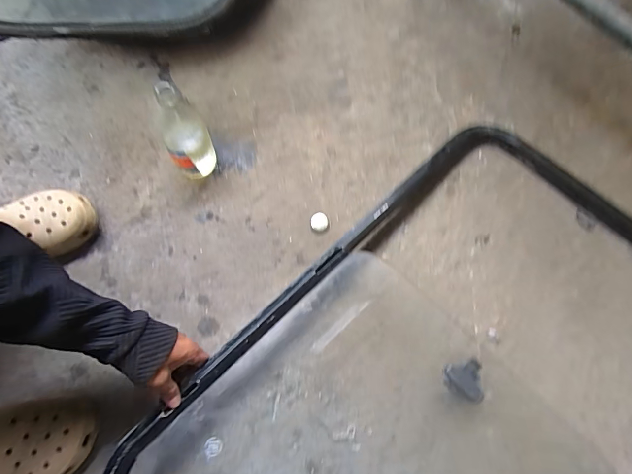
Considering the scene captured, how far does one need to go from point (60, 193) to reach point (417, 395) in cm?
60.5

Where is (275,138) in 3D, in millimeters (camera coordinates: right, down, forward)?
(-73, -172, 675)

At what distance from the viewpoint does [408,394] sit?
53.3cm

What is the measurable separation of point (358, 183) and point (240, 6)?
43.1 centimetres

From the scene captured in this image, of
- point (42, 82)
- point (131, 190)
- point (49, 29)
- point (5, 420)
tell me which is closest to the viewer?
point (5, 420)

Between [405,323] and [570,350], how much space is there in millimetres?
232

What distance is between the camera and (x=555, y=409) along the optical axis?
52.3cm

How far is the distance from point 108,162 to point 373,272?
48.6cm

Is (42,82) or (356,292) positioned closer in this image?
(356,292)

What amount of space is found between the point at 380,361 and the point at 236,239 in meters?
0.279

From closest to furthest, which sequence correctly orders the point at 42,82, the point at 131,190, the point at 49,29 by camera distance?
1. the point at 49,29
2. the point at 131,190
3. the point at 42,82

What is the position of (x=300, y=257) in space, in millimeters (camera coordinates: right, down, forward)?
(-24, 32, 597)

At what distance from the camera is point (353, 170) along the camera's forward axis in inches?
25.87

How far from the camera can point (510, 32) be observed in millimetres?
776

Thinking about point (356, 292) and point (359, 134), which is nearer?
point (356, 292)

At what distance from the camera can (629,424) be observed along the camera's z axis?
0.529 metres

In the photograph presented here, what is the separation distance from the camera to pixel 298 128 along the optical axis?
0.681 meters

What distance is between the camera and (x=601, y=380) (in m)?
0.546

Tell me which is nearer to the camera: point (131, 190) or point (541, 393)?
point (541, 393)

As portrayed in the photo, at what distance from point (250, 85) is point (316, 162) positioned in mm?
201

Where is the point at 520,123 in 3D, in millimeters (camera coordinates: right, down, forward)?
(365, -203, 711)

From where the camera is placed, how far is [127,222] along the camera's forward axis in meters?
0.615

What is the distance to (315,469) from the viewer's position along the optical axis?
49.8 cm
